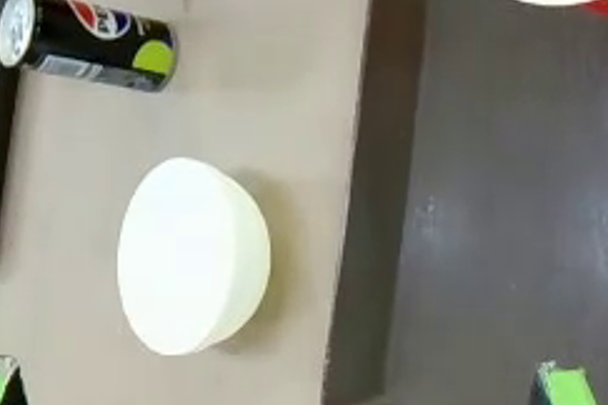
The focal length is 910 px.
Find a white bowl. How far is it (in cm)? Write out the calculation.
Pixel: (196, 246)
Edges: (193, 161), (193, 351)
Size in the image = 351 - 161 = 190 px
Real size ≈ 10.7 cm
Depth = focal length · real size / size in the image = 910 · 10.7 / 190 = 51.2 cm
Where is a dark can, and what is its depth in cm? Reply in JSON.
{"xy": [63, 38], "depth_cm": 56.9}
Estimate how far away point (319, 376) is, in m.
0.480
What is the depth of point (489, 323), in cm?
39.9
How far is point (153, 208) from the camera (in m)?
0.538
